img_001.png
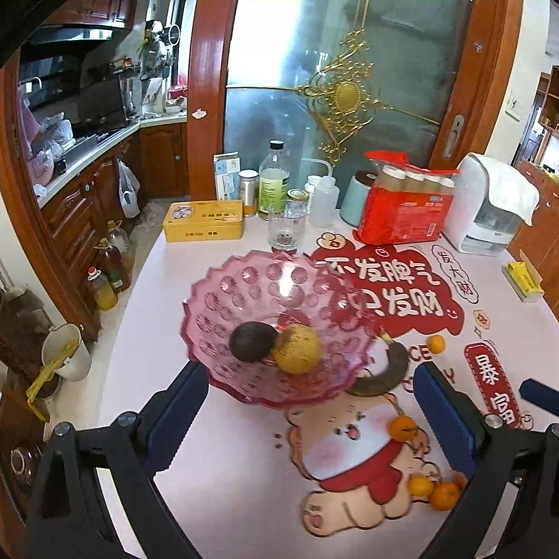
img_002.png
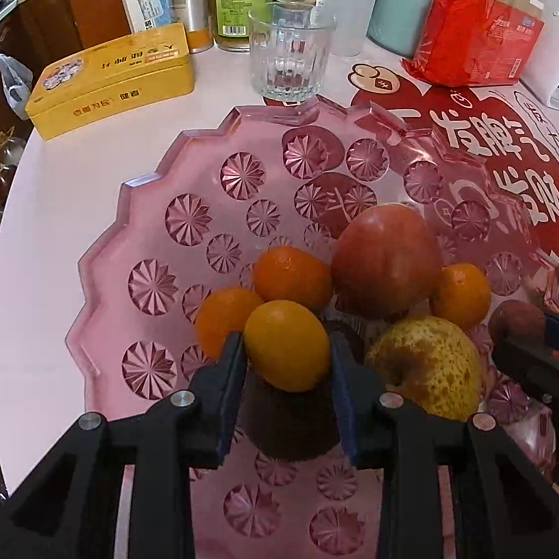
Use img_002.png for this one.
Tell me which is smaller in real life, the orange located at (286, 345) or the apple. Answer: The orange.
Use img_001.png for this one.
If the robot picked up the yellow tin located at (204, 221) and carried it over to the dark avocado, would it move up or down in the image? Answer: Down.
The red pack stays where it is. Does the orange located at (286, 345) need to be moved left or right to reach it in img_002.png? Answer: Right.
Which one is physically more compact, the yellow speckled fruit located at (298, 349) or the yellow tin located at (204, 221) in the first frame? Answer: The yellow speckled fruit.
